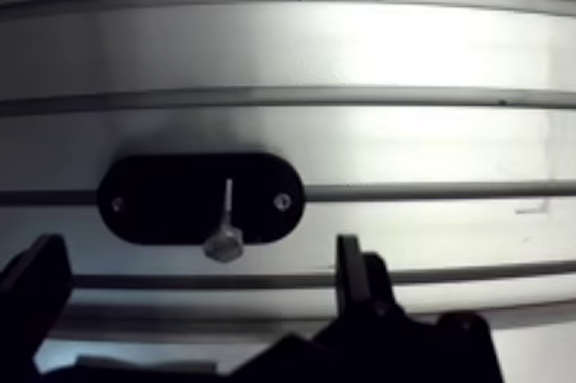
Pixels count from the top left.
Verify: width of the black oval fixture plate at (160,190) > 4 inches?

No

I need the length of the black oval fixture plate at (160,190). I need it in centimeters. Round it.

10 centimeters

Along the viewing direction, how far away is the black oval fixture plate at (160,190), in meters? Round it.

0.27 meters

